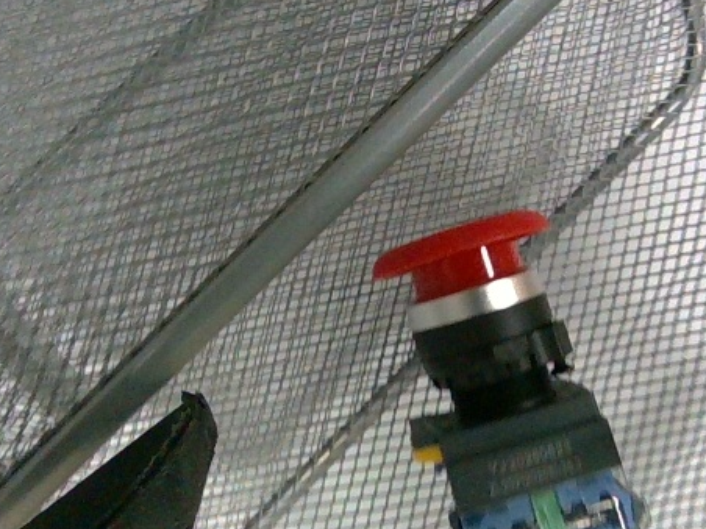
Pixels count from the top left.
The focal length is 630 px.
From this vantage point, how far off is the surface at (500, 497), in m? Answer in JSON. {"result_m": 0.118}
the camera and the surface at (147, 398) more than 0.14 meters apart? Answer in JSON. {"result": false}
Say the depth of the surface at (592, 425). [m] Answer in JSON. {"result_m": 0.118}
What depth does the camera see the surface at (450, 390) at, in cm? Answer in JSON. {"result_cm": 12.9}
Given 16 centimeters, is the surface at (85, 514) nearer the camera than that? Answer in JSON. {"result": true}
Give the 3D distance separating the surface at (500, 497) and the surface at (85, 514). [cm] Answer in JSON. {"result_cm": 7.6}
